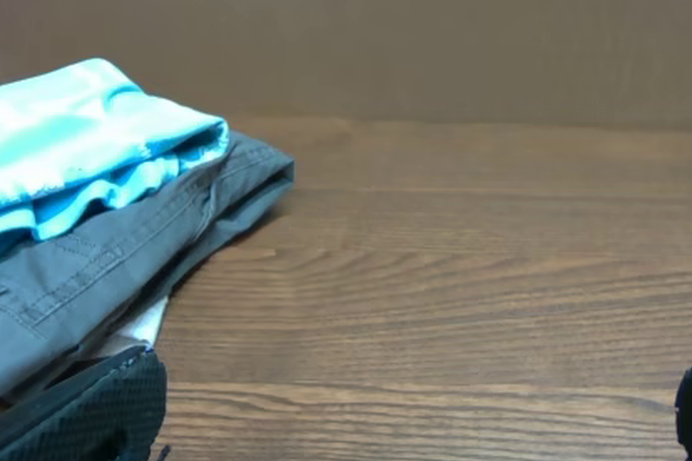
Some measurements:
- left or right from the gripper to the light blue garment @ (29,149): Left
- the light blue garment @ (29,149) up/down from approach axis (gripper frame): Down 0.047m
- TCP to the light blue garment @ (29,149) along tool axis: 0.222m
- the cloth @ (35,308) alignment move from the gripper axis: Left 0.185m; down 0.091m
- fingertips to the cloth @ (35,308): 0.245m
